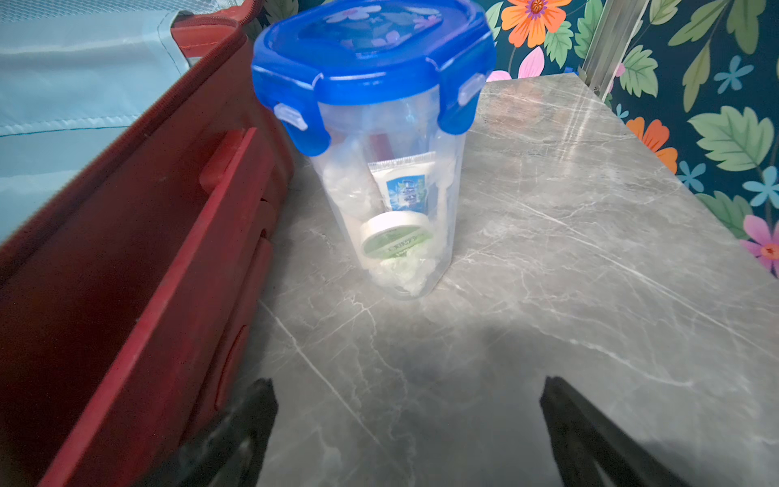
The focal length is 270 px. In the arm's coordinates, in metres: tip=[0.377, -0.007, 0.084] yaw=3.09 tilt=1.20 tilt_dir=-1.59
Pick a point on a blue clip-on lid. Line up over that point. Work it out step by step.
Blue clip-on lid: at (350, 53)
Where the gripper would land: (415, 429)
Error right in the picture ≈ -0.009 m
Error up in the picture ≈ 0.072 m
Picture right, in the arm's axes = (cos(yaw), sin(yaw)) = (cos(3.09), sin(3.09)) = (-0.999, 0.052)
Picture up, in the arm's axes = (-sin(yaw), cos(yaw)) = (-0.052, -0.999)
Move = error right · picture right + error up · picture up = -0.009 · (-0.999, 0.052) + 0.072 · (-0.052, -0.999) = (0.005, -0.072) m
Target = tip + move = (0.377, -0.007) + (0.005, -0.072) = (0.382, -0.079) m
Length of the move = √(0.005² + (-0.072)²) = 0.072 m
Lined up already (within 0.02 m)? 0.072 ≥ 0.02, so no
